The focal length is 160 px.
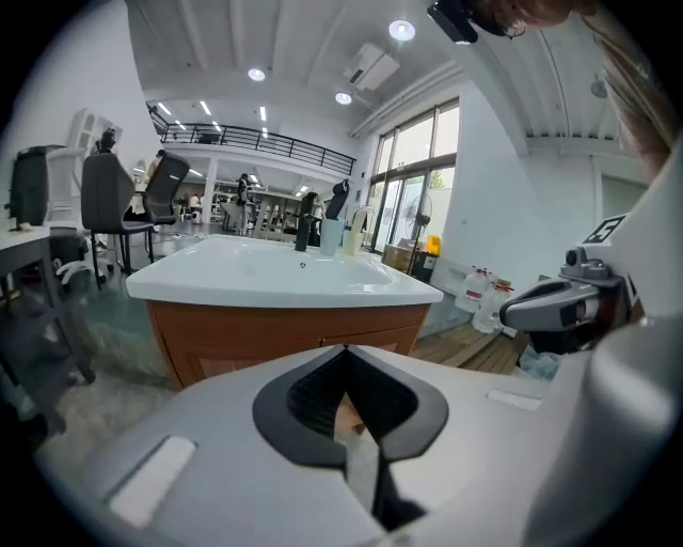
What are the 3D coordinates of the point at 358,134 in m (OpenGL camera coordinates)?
(0.586, 5.242, -5.151)

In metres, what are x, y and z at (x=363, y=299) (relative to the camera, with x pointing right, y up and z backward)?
(0.034, -0.050, -0.262)

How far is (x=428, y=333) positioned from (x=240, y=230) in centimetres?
420.2

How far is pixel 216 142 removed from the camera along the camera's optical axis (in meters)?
3.824

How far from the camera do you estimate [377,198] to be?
4936 millimetres

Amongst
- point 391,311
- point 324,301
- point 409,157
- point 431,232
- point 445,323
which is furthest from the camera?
point 409,157

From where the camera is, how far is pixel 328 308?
254 mm

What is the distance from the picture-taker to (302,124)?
15.424 feet

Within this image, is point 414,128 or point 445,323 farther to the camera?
point 414,128

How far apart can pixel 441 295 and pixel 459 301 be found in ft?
5.828

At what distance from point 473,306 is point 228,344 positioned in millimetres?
2121

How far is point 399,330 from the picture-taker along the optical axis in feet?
1.180

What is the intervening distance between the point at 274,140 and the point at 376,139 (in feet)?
11.879

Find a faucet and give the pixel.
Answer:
[306, 230]

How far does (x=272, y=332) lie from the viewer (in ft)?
0.754

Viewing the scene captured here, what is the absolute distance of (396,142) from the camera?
4191 millimetres

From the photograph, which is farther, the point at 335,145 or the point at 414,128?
the point at 335,145

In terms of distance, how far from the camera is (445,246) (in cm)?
254.9
